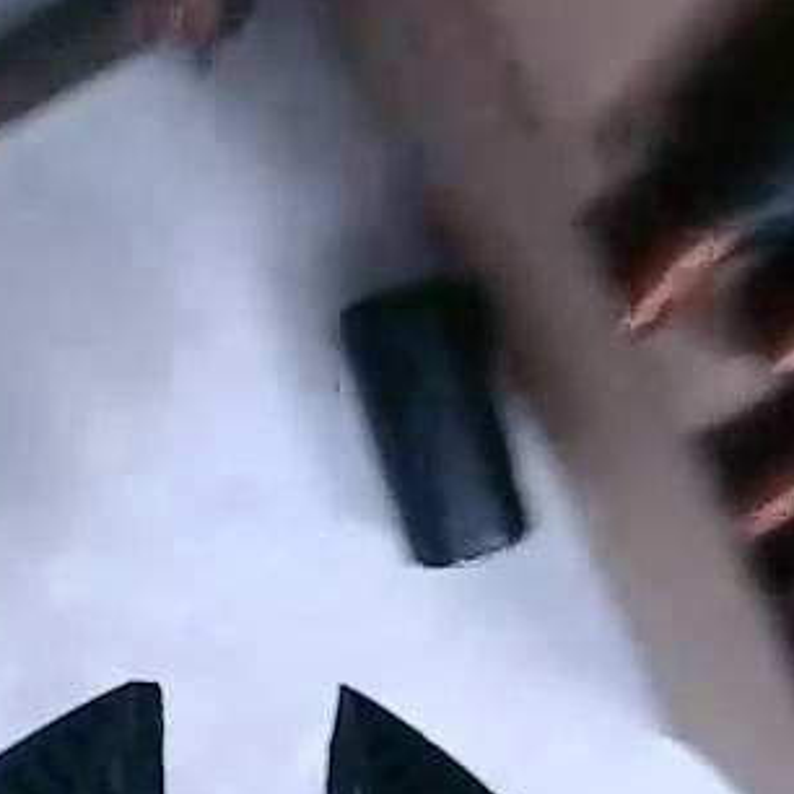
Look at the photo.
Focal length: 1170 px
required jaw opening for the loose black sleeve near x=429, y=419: 1.6 cm
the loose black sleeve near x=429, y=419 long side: 3.6 cm
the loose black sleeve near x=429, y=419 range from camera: 14.4 cm
